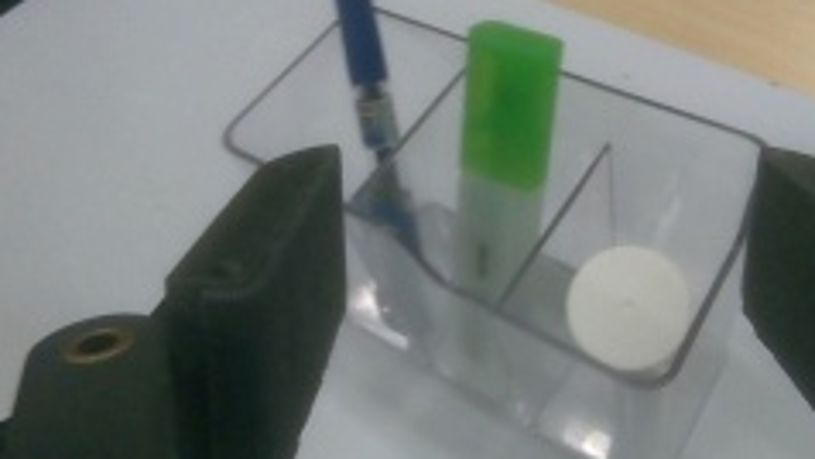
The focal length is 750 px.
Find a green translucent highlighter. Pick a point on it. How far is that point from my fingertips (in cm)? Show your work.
Where the fingertips would meet: pixel (537, 191), depth: about 11.2 cm
Green translucent highlighter: pixel (511, 73), depth: about 18.3 cm
Ahead = object depth - fingertip depth = 18.3 - 11.2 = 7.1 cm
Right of the fingertips: about -0.1 cm
Down from the fingertips: about -2.5 cm
Distance = sqrt(ahead^2 + right^2 + down^2) = sqrt(7.1^2 + (-0.1)^2 + (-2.5)^2) = 7.5 cm
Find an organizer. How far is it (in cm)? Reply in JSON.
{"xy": [652, 169], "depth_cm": 19.1}
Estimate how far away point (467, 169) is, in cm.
20.3
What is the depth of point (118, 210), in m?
0.323
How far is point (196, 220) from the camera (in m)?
0.312
